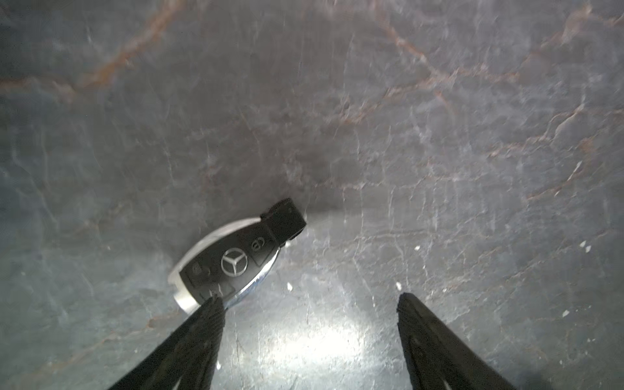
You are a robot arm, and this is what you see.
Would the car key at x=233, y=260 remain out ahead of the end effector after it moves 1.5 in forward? no
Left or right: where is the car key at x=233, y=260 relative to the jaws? left
